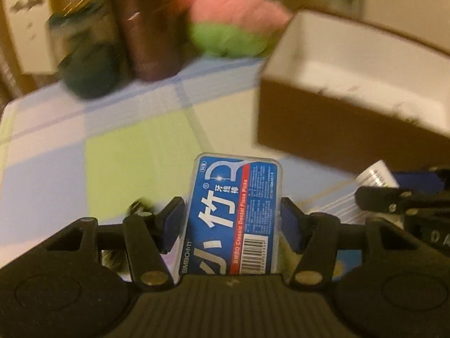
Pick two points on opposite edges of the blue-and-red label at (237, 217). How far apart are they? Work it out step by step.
Physical span ~ 4.7 cm
Endpoints: (188, 214), (275, 220)
Span in pixels = sqrt((275 - 188)**2 + (220 - 214)**2) = 87 px
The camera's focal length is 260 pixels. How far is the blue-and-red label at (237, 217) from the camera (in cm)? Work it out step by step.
Depth = focal length * physical span / span in pixels = 260 * 4.7 / 87 = 14.0 cm
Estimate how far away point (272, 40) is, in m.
0.483
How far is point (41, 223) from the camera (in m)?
0.270
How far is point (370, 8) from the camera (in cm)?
50.8
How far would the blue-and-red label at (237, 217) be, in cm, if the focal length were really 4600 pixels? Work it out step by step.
Depth = focal length * physical span / span in pixels = 4600 * 4.7 / 87 = 248.5 cm
